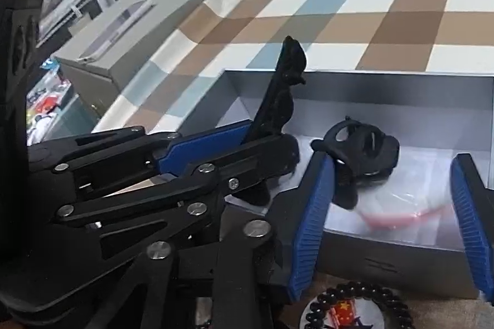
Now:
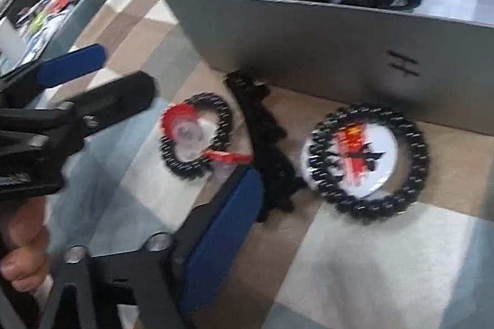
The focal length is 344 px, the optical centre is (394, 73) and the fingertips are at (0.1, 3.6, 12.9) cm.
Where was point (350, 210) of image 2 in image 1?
out of view
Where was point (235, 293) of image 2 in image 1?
out of view
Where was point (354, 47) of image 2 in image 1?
[335, 251]
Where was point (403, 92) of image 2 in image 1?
[385, 276]
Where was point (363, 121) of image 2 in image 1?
[351, 297]
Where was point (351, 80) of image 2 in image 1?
[336, 266]
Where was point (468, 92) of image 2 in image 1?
[443, 276]
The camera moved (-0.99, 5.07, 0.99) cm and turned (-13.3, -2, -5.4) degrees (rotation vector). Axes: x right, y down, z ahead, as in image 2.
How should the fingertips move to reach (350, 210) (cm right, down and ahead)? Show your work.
Same point in image 1: out of view, so can't triangulate
Depth by eye ~ 12.7 cm
Right of the camera ~ -1.7 cm
Down from the camera ~ 5.4 cm
From the fingertips = (right, down, depth) - fingertips = (-1.7, 5.4, 12.7) - (0.1, 3.6, 12.9) = (-1.8, 1.8, -0.2) cm
Between the fingers? maybe
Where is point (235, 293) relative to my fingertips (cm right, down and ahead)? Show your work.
Same point in image 1: out of view, so can't triangulate
Depth by eye ~ 11.4 cm
Right of the camera ~ -6.8 cm
Down from the camera ~ 9.5 cm
From the fingertips = (right, down, depth) - fingertips = (-6.8, 9.5, 11.4) - (0.1, 3.6, 12.9) = (-6.9, 5.9, -1.5) cm
Between the fingers? no
